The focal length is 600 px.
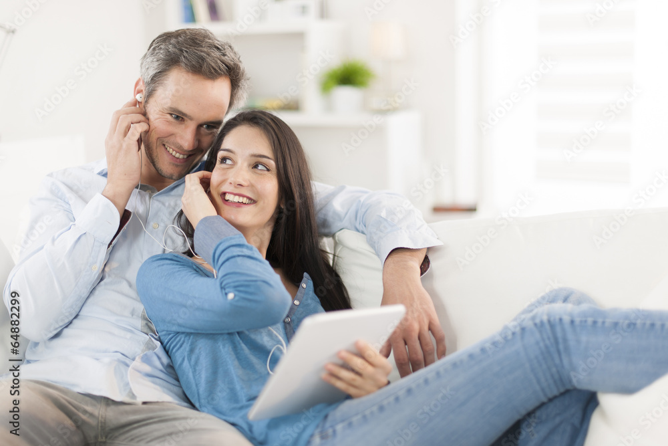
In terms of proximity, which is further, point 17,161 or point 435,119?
point 435,119

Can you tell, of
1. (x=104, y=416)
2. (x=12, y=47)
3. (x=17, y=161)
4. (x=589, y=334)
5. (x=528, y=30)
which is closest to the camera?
(x=589, y=334)

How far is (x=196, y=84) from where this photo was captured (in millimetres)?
1588

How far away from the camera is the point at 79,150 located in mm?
2785

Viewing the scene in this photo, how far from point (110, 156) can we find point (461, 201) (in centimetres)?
276

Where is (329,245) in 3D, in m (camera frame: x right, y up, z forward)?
(-0.01, -0.06, 1.69)

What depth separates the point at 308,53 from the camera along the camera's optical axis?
3.69 metres

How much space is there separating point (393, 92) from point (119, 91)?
5.65 ft

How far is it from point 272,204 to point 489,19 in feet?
8.75

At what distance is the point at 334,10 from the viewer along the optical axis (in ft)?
12.9

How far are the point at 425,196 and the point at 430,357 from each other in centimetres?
262

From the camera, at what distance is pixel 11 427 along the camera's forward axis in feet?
3.65

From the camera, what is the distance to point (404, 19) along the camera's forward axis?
377cm

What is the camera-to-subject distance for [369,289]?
1550 millimetres

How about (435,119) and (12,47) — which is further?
(435,119)

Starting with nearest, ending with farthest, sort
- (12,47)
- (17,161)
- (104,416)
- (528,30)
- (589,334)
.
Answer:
1. (589,334)
2. (104,416)
3. (17,161)
4. (12,47)
5. (528,30)

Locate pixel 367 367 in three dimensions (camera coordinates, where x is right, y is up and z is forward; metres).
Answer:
(0.06, -0.26, 1.09)

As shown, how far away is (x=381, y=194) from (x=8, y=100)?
7.60 feet

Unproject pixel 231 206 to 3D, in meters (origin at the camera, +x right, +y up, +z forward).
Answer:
(-0.24, 0.04, 1.44)

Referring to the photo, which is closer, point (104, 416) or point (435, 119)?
point (104, 416)

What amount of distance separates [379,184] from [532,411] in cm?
274

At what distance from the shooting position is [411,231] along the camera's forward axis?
1508 mm

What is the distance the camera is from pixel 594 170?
3.60 meters
